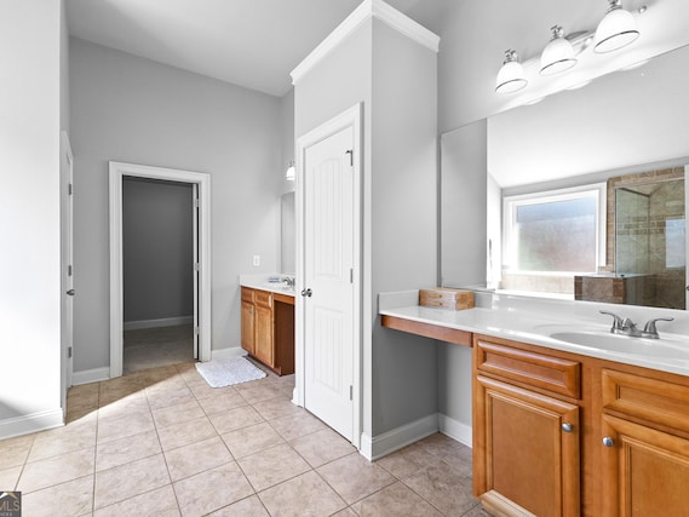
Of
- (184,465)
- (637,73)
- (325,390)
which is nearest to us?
(637,73)

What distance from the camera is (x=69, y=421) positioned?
247 cm

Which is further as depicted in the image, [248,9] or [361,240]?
[248,9]

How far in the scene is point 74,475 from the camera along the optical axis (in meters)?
1.88

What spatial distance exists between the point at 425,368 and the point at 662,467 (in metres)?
1.34

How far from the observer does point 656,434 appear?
3.76ft

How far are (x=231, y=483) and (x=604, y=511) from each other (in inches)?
64.4

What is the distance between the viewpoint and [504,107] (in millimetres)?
2128

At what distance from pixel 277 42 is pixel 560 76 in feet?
8.13

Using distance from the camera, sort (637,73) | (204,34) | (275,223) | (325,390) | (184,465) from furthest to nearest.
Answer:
1. (275,223)
2. (204,34)
3. (325,390)
4. (184,465)
5. (637,73)

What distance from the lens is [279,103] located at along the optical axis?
4410mm

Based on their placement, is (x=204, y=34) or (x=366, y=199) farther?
(x=204, y=34)

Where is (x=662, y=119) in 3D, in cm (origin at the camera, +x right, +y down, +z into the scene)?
(138, -60, 159)

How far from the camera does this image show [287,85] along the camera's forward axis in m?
4.12

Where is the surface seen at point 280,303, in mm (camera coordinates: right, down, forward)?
(-628, 435, 3422)

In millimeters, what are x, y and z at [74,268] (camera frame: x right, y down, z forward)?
(-2491, 90, 3175)

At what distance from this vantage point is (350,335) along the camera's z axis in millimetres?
2263

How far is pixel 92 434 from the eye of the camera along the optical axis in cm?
233

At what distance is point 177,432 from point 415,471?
1576mm

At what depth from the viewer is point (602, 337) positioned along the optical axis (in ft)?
5.14

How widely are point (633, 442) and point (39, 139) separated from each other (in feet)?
11.5

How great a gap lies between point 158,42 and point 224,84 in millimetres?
819
